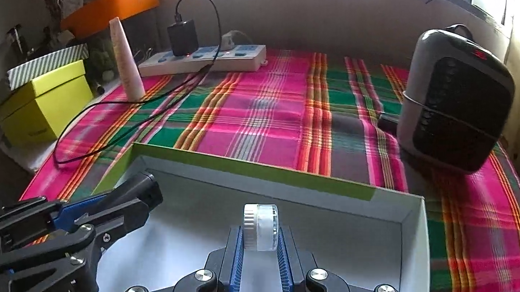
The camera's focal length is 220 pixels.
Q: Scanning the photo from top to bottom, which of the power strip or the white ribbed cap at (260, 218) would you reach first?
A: the power strip
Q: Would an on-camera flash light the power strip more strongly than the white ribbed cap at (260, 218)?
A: no
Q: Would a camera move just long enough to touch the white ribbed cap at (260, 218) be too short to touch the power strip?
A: yes
